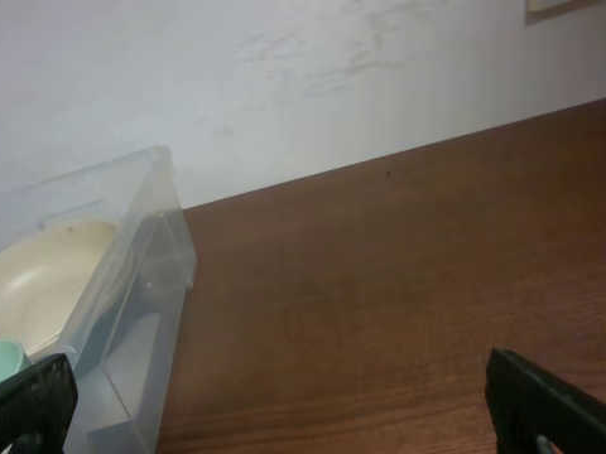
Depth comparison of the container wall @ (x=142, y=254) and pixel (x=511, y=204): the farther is pixel (x=511, y=204).
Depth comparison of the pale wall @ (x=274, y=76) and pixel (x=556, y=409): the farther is the pale wall @ (x=274, y=76).
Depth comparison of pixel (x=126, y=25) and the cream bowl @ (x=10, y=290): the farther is pixel (x=126, y=25).
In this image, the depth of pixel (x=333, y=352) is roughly 12.6 inches.
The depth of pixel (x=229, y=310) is 15.5 inches.
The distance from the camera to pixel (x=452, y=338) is 12.1 inches.
